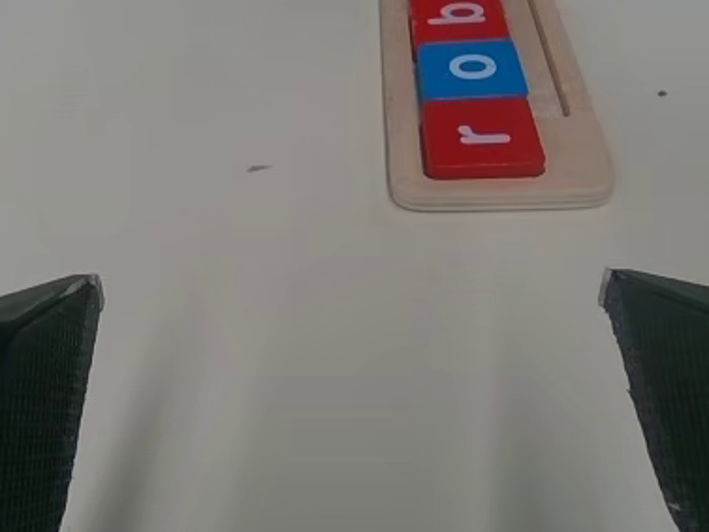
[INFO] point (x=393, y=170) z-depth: 24.9 centimetres.
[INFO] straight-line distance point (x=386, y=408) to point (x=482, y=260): 5.9 centimetres.
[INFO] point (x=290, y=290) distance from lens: 22.3 centimetres.
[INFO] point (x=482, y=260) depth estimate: 22.9 centimetres.
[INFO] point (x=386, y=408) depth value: 19.7 centimetres.
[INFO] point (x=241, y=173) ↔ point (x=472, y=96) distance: 8.3 centimetres.
